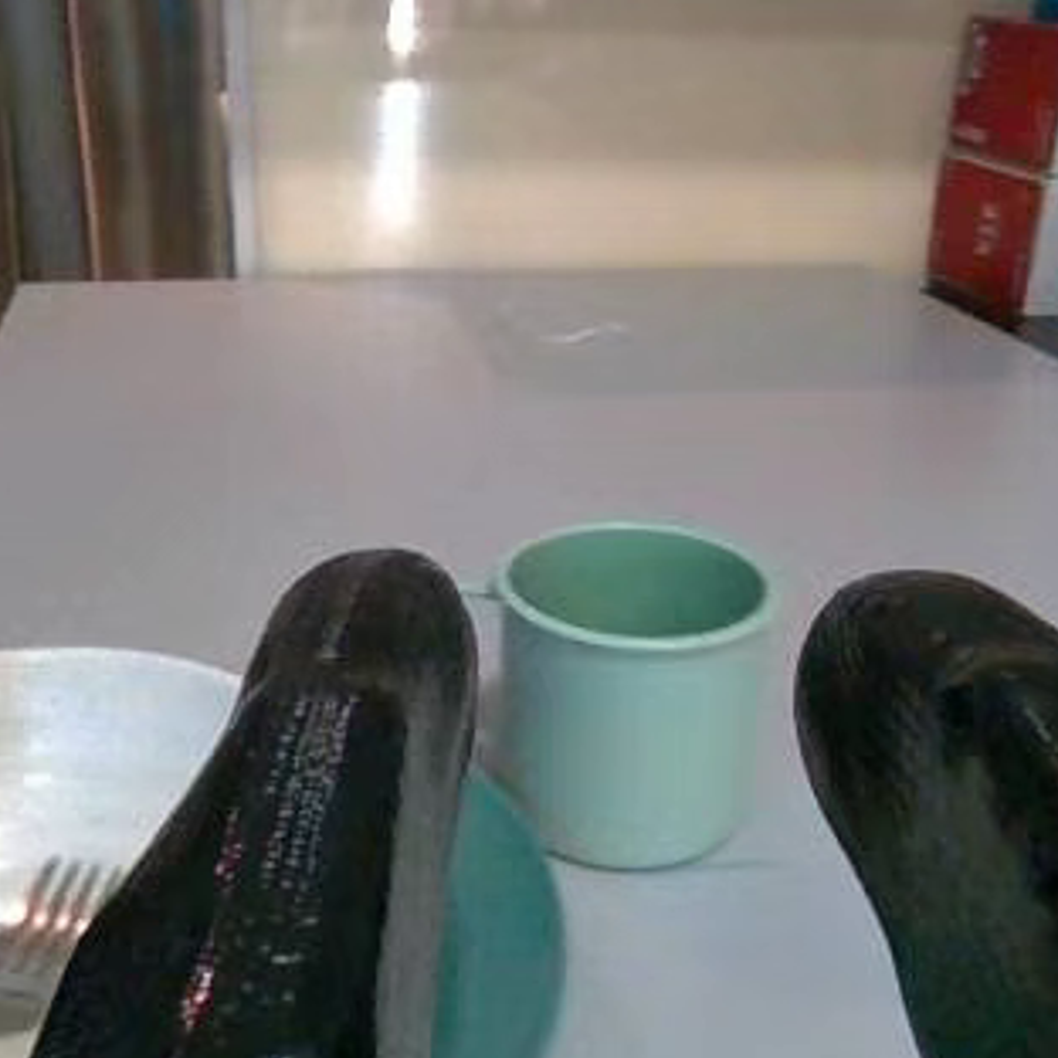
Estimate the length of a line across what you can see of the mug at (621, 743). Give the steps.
Actual span ≈ 10.3 cm
Opposite edges: (614, 870), (635, 525)
Span in pixels = sqrt((635 - 614)^2 + (870 - 525)^2) = 346 px
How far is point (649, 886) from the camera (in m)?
0.367
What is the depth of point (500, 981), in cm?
30.0
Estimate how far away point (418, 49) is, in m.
0.974
